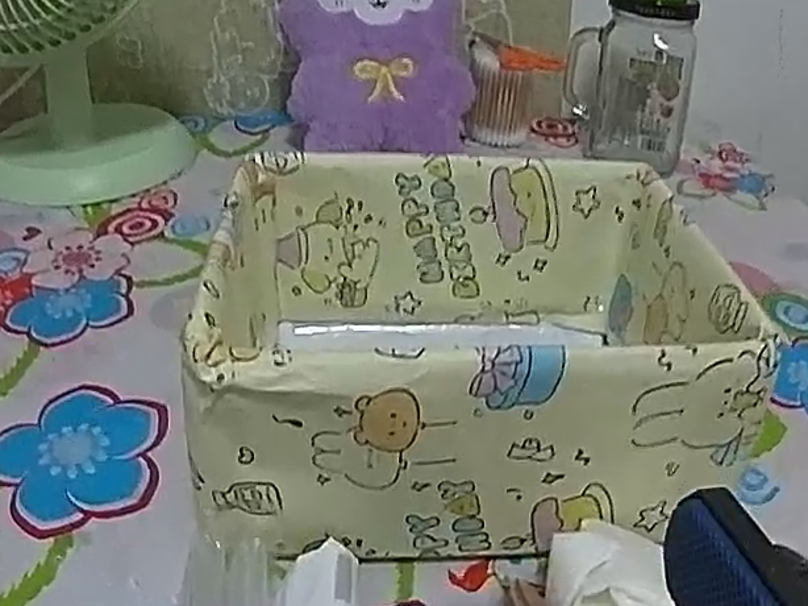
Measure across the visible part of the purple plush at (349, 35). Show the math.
True span ≈ 13.5 cm
Edges: (285, 41), (460, 25)
Span in the image = √((460 − 285)² + (41 − 25)²) = 176 px
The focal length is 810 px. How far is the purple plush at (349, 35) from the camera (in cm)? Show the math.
Distance = focal length × true span / span in the image = 810 × 13.5 / 176 = 62.1 cm
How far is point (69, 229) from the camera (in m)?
0.52
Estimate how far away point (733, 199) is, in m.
0.57
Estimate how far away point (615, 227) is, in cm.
37.4
